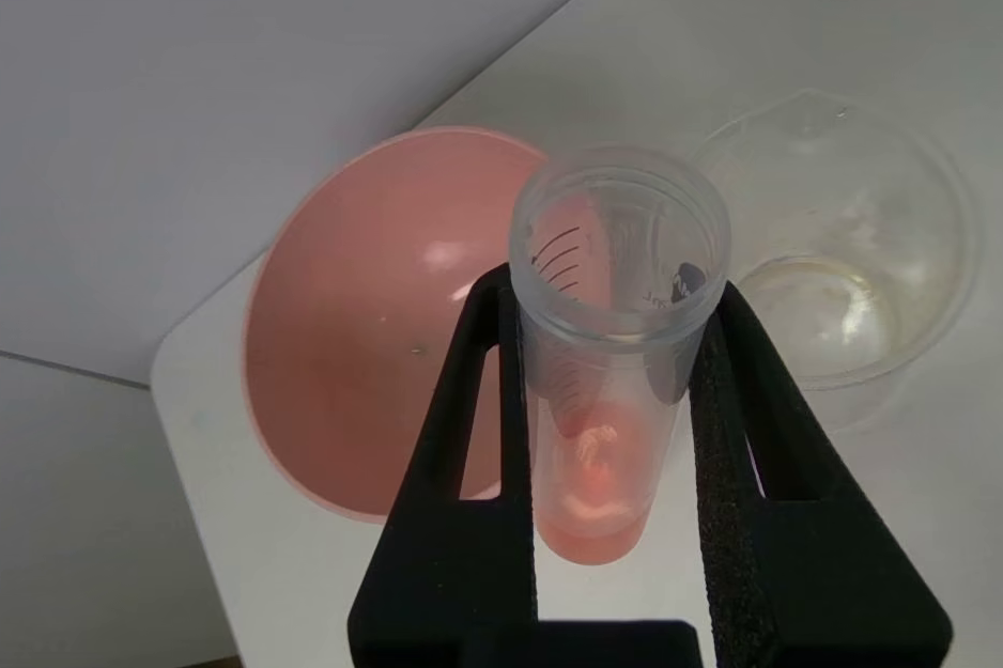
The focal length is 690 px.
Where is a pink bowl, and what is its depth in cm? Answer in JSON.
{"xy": [394, 235], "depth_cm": 30.6}
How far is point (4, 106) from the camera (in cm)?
25.1
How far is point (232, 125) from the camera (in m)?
0.311
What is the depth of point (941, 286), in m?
0.263
